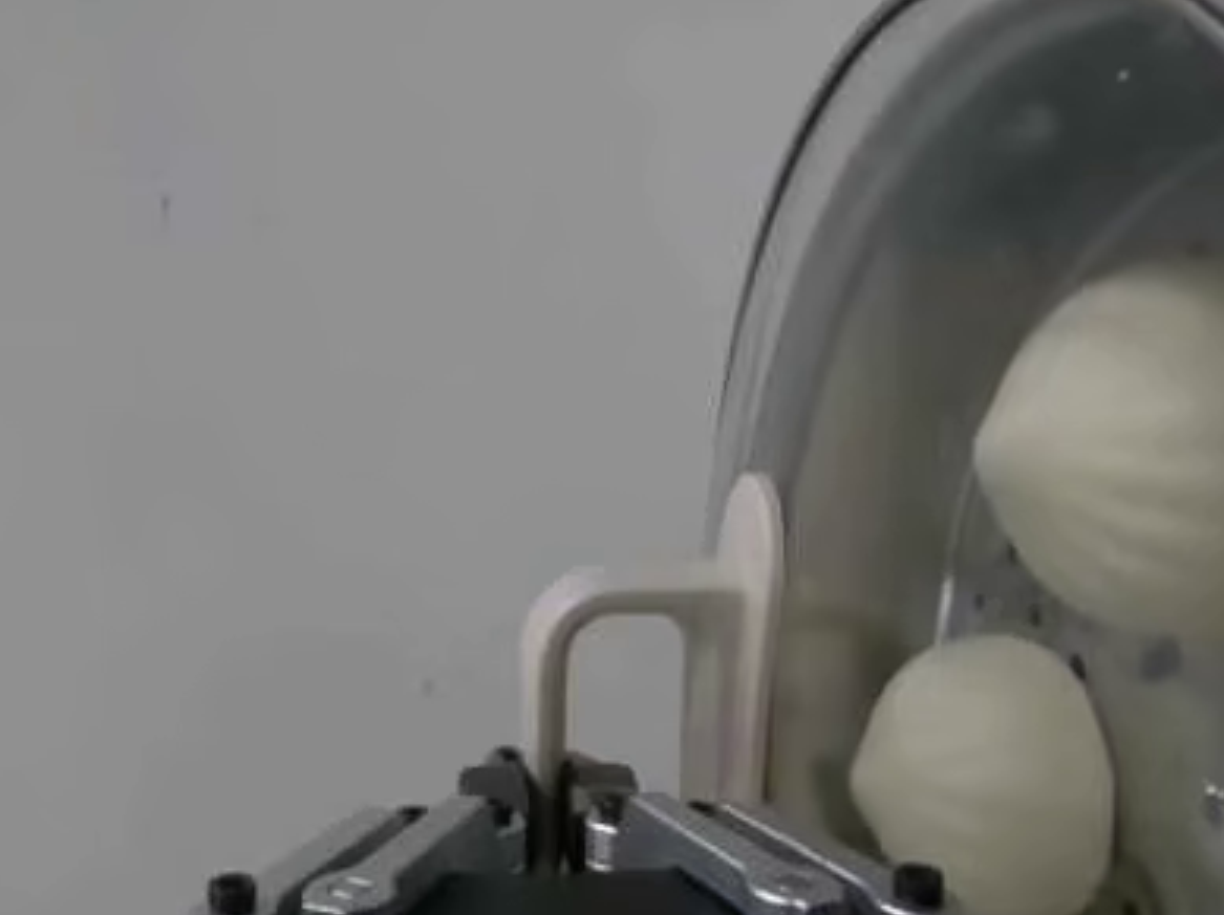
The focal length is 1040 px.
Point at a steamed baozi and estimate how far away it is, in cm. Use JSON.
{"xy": [1175, 426], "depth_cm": 18.8}
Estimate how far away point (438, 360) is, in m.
0.493
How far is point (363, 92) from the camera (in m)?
0.476
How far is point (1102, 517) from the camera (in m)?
0.199
